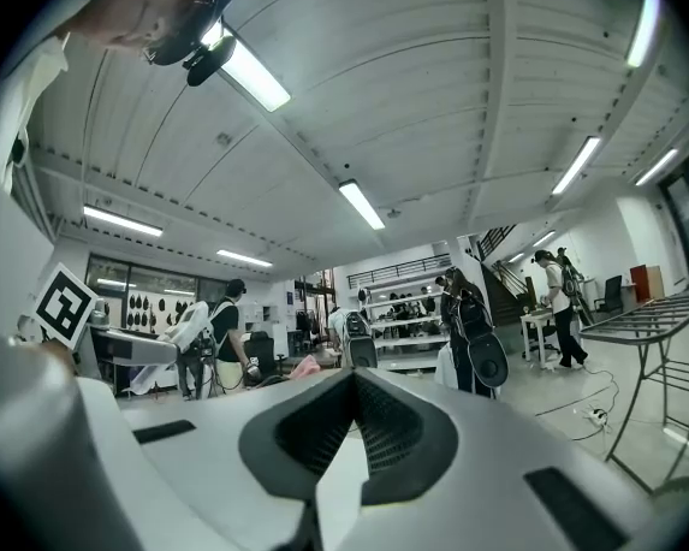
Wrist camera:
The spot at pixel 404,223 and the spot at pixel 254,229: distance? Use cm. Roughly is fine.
Around 289 centimetres.
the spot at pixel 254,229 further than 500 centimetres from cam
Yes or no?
No.
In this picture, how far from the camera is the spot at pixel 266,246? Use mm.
Around 3740 millimetres.
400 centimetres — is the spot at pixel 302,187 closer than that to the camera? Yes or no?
Yes.
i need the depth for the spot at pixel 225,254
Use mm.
Around 3074 millimetres.
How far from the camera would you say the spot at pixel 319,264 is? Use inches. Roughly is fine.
Around 198 inches.
